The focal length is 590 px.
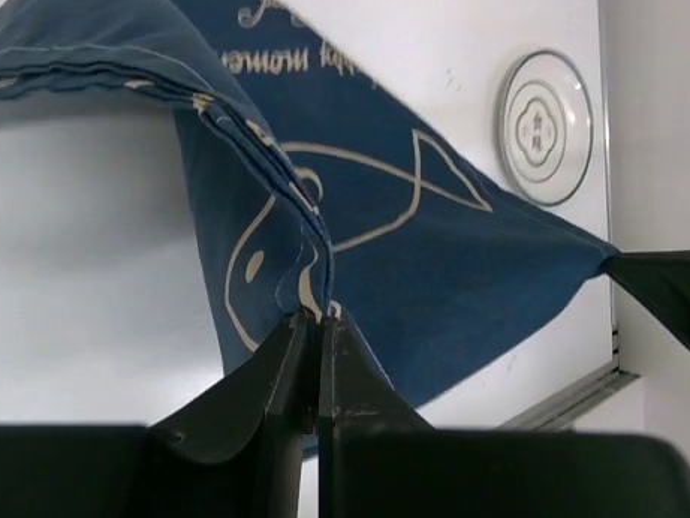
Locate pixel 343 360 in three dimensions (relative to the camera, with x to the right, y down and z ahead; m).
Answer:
(0.000, 0.019, 0.110)

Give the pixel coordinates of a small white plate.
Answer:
[545,125]

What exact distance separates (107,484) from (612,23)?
94.7 cm

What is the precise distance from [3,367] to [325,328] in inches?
12.92

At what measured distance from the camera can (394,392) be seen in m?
0.095

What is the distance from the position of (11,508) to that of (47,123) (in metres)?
0.406

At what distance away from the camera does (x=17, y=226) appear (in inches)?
14.75

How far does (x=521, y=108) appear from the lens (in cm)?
67.8

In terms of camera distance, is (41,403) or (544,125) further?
(544,125)

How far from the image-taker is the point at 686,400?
2.779ft

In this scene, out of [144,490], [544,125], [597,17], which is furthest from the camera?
[597,17]

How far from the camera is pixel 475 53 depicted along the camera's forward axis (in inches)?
24.76

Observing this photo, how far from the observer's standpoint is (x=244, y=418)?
8.3 centimetres

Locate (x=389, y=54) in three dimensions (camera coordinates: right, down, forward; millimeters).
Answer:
(42, -193, 556)

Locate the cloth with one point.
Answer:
(367,231)

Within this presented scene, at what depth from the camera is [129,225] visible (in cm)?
41.8

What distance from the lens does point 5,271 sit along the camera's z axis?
14.66 inches

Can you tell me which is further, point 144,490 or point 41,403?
point 41,403

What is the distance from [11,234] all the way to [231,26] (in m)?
0.217
